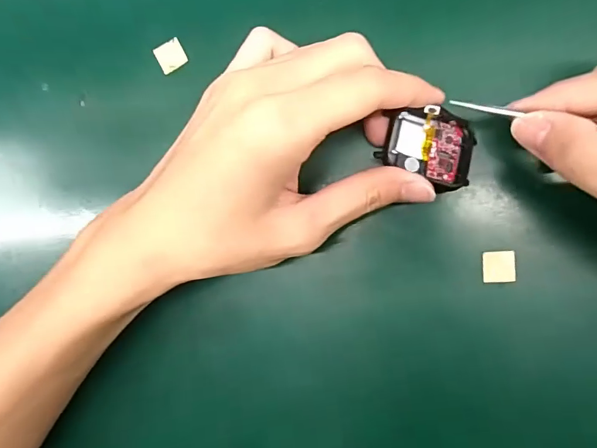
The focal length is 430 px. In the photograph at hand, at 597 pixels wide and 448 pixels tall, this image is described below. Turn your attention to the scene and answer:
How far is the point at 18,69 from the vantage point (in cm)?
86.5

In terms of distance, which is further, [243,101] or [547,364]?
[547,364]

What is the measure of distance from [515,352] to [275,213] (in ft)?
0.623

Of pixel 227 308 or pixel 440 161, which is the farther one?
pixel 227 308

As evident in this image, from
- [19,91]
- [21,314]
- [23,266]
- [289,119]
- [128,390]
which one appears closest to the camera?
[289,119]

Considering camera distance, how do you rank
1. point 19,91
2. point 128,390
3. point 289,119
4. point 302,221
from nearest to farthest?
point 289,119 → point 302,221 → point 128,390 → point 19,91

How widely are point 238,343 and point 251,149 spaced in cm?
13.5

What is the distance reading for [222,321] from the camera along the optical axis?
0.254m

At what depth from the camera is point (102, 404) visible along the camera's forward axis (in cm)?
24.6

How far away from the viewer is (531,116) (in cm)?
18.2

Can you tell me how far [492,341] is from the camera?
0.275 m

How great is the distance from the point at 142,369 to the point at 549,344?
242 millimetres

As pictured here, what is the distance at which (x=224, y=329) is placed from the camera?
0.254 m

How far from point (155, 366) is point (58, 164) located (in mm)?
878

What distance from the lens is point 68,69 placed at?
960 mm

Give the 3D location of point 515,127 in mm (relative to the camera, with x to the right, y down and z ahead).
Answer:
(96, -42, 188)

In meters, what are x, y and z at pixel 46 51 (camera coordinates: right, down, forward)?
(-0.515, -0.352, 0.914)

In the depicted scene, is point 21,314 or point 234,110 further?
point 21,314

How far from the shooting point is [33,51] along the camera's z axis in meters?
0.898

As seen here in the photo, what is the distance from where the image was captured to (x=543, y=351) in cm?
26.1

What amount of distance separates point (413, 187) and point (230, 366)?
5.79 inches

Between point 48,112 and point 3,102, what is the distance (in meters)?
0.085

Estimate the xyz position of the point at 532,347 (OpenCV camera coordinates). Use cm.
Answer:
(14.7, 7.8, 26.4)
